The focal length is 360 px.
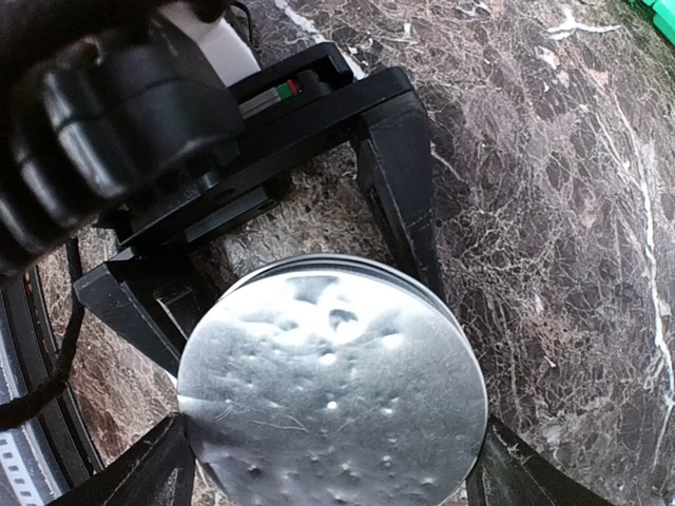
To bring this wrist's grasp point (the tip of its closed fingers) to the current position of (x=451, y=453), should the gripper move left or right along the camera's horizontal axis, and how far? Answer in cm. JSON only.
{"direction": "right", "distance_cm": 3.1}

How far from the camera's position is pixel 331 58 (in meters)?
0.101

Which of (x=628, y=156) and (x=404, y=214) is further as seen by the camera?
(x=628, y=156)

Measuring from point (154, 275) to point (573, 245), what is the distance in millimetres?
189

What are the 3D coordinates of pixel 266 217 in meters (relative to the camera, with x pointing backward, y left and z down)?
(-0.165, 0.028, -0.017)

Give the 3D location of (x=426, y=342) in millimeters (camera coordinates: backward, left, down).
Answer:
(-77, -22, 20)

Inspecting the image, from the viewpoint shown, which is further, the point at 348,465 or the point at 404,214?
the point at 404,214

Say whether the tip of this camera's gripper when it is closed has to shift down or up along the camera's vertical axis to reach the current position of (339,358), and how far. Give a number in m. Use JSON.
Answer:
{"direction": "up", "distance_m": 0.028}

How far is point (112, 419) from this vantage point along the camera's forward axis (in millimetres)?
165

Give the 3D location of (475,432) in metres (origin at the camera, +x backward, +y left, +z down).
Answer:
(-0.076, -0.036, 0.044)

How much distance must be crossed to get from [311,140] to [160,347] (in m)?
0.089

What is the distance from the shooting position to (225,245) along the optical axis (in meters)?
0.166

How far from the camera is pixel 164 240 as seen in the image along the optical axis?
0.139m

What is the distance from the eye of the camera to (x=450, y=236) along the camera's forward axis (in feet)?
0.512

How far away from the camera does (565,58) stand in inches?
6.13

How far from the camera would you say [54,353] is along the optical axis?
0.172m

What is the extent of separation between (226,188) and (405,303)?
0.220 ft

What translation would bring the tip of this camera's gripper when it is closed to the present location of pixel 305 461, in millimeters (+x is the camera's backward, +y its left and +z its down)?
(10, 6, 2)

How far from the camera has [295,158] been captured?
11.4 centimetres

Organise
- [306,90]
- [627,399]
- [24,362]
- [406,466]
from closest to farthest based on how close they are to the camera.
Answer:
[406,466], [306,90], [627,399], [24,362]

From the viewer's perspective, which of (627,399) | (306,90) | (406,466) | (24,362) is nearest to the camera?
(406,466)

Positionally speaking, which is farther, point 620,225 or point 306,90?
point 620,225

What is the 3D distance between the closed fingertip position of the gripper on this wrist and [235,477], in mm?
30

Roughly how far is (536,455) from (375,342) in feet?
0.159

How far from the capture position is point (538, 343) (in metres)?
0.148

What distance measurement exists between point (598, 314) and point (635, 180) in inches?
3.10

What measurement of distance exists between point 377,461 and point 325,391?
0.024 m
